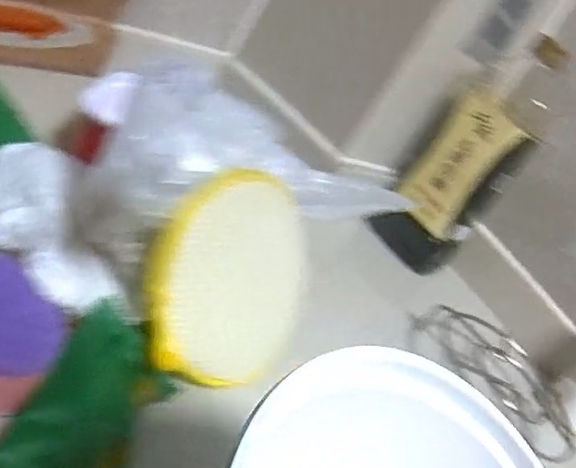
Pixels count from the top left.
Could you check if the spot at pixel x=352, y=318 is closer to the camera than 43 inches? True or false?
True
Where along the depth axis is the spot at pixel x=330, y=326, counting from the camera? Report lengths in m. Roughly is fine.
0.43
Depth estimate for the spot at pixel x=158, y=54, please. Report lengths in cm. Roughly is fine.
59
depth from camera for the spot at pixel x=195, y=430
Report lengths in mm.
275
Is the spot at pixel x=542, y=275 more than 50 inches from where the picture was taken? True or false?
False
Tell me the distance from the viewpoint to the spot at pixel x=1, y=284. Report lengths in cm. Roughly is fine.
24
